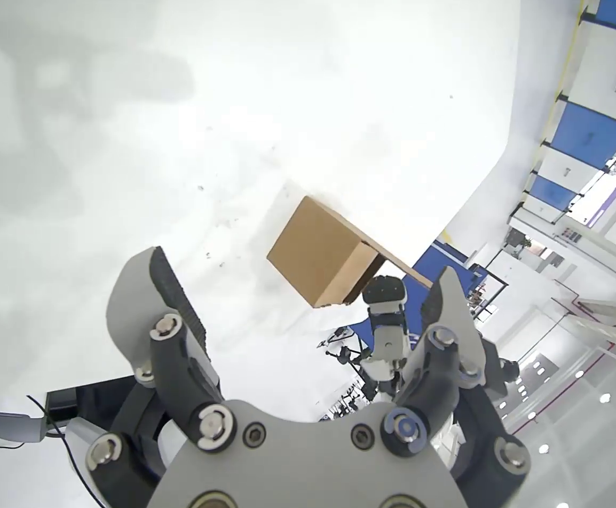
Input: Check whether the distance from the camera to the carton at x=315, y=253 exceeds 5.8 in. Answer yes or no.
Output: Yes.
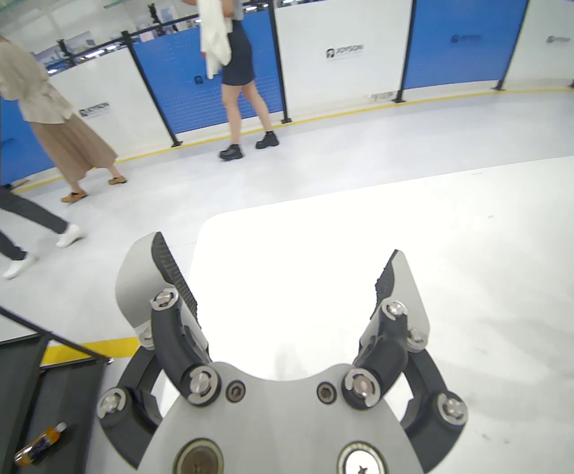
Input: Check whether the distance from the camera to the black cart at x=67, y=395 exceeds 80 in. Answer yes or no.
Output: No.
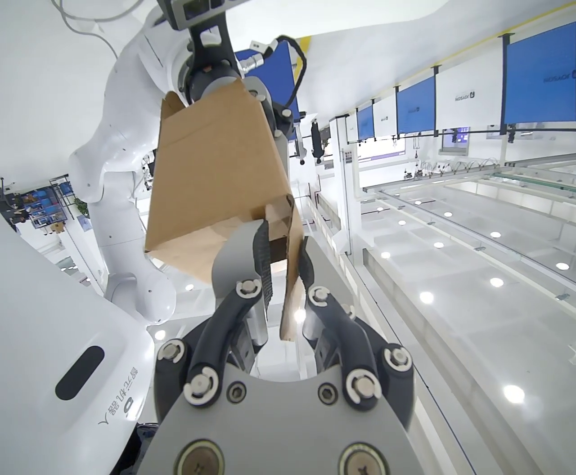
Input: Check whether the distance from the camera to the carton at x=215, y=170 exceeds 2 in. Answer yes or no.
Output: Yes.
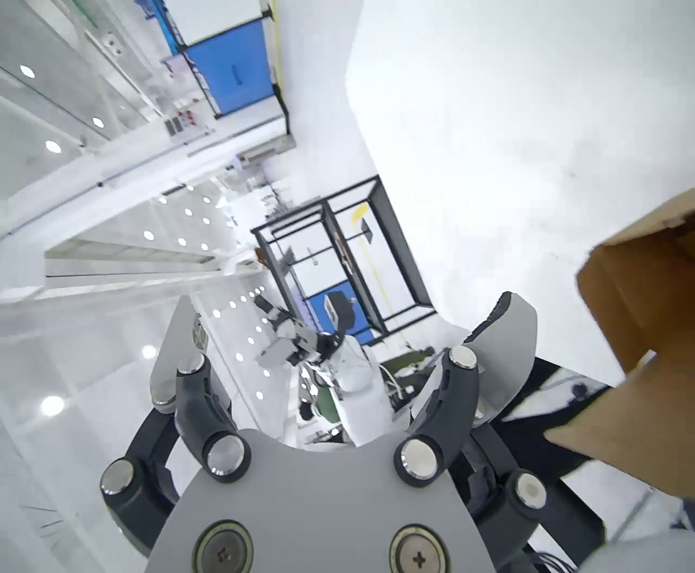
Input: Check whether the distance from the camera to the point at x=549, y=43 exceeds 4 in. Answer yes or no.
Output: Yes.
